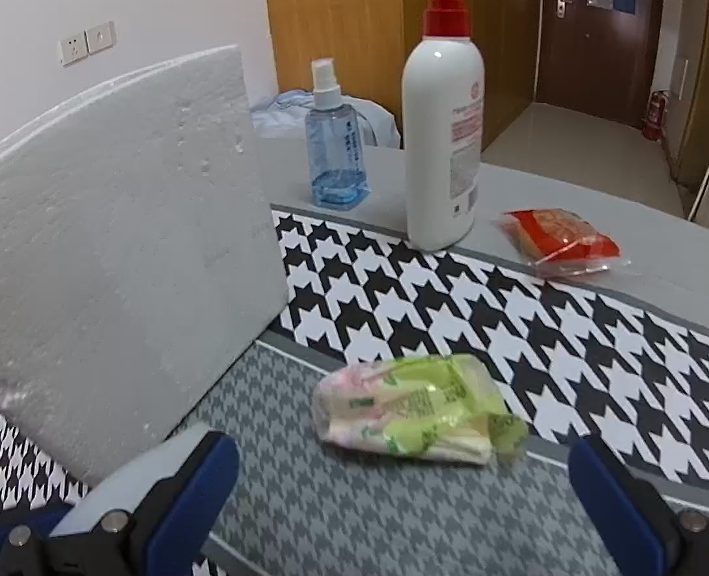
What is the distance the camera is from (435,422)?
0.491ft

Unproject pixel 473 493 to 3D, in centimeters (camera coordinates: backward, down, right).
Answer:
(-14.7, 8.6, 4.9)

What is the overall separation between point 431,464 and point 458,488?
1.6 centimetres

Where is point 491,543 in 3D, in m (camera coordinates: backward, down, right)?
(-0.128, 0.102, 0.052)

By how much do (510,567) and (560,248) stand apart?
191mm

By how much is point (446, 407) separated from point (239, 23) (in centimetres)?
154.5

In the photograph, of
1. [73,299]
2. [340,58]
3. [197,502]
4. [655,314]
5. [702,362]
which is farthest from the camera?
[340,58]

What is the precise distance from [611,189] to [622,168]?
1.309 feet

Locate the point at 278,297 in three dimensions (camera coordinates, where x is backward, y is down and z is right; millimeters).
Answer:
(-237, 5, -46)

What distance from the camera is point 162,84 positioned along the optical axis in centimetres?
12.8

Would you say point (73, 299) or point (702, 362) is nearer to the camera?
point (73, 299)

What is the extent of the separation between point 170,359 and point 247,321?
0.054 meters

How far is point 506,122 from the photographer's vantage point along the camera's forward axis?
2460 mm

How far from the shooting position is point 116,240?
0.136m

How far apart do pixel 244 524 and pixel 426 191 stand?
0.694 ft

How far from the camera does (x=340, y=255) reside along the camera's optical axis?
0.931 ft

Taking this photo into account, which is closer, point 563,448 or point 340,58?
point 563,448

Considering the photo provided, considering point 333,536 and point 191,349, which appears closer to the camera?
point 333,536

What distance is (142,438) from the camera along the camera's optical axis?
0.168 metres

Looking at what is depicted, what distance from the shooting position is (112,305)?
0.463 feet

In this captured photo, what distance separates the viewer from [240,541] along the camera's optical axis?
14.2 cm

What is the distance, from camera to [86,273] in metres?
0.128

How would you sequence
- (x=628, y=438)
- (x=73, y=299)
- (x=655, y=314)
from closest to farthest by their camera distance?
(x=73, y=299)
(x=628, y=438)
(x=655, y=314)
